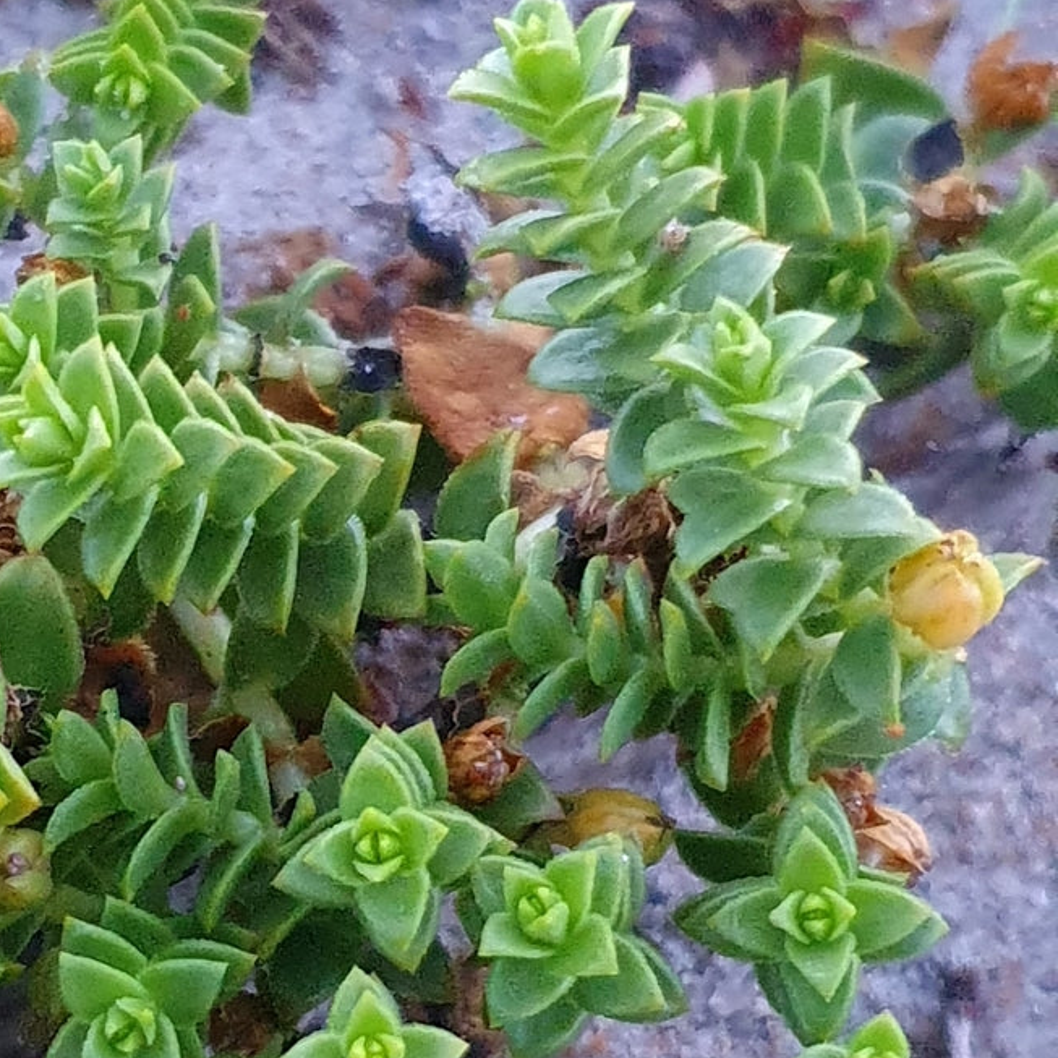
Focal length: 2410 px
spatial distance the brown dried leaf at (482,383) to the brown seed capsule at (945,590) (centimetres): 5.6
the brown dried leaf at (482,383) z-depth (centimetres): 20.4
the brown seed capsule at (945,590) camera distance (centimetres): 15.8
more distant of the surface at (1057,618) / the surface at (26,588): surface at (1057,618)
the surface at (214,815) depth from viewpoint (centimetres): 16.7
measured distance the surface at (494,355) to the surface at (26,588) (centimetres): 5.7
